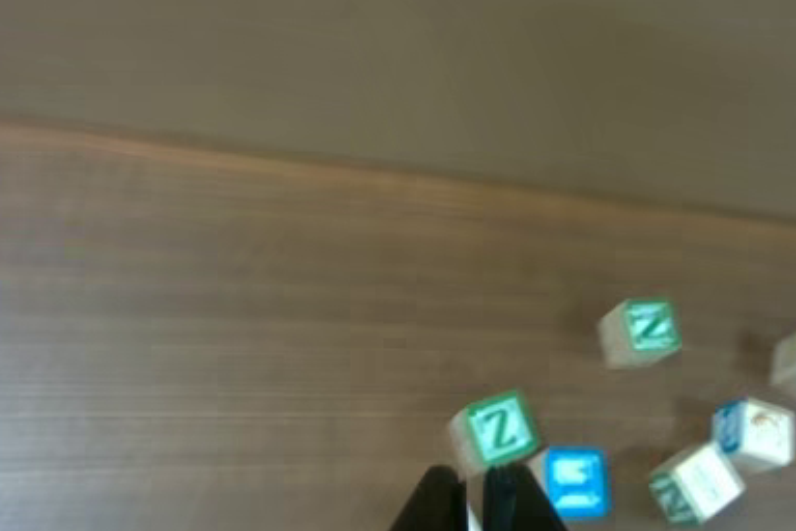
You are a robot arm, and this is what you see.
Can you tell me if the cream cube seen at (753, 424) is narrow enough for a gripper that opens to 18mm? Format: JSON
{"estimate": false}
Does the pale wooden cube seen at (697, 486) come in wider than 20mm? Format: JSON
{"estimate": true}
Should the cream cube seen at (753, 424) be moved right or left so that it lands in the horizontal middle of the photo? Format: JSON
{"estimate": "left"}
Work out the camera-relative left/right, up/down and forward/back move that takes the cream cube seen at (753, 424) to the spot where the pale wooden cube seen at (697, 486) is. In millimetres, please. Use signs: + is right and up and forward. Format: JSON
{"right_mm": -37, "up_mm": -26, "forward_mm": -22}
